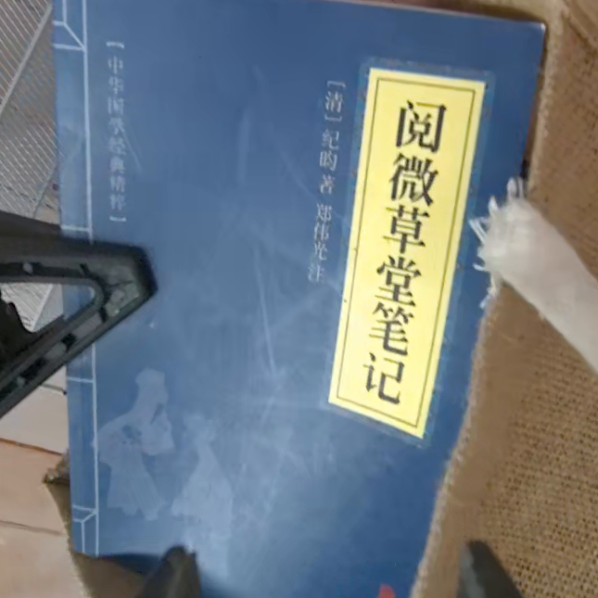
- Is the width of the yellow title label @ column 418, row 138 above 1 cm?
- Yes
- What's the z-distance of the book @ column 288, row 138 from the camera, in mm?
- It's 147 mm away.
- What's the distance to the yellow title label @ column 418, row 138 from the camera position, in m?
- Close to 0.140 m.
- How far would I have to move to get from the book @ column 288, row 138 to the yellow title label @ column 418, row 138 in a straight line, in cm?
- They're about 3.1 cm apart.
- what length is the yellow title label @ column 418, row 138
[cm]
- 8.1 cm, roughly.
